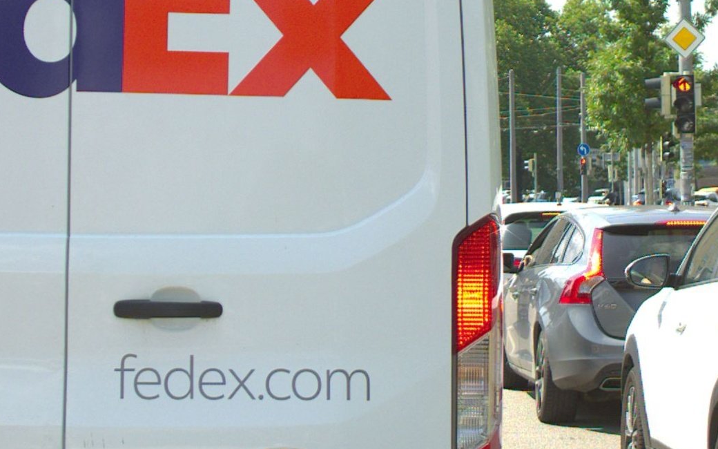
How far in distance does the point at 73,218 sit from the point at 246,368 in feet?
1.64

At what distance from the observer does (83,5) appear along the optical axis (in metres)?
5.18

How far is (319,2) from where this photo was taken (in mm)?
5206

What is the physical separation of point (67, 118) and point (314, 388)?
0.80 metres

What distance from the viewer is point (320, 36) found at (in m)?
5.20

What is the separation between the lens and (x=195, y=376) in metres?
5.12

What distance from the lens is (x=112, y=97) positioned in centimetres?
516

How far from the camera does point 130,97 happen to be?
5.17 metres

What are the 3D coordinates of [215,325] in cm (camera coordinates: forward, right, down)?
(521, -32, 22)

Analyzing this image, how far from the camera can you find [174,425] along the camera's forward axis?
5.13 metres

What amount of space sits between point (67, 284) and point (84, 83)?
440mm

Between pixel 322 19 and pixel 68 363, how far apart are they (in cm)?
93

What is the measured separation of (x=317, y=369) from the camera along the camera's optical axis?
16.9 feet

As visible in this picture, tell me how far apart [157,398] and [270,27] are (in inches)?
33.2

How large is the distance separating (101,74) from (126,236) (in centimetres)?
36

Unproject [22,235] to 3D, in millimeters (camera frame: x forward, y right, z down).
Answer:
(5124, -733, 24)

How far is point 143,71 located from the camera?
5.18 m

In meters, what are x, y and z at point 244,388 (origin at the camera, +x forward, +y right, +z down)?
(5.16, -0.25, 0.36)
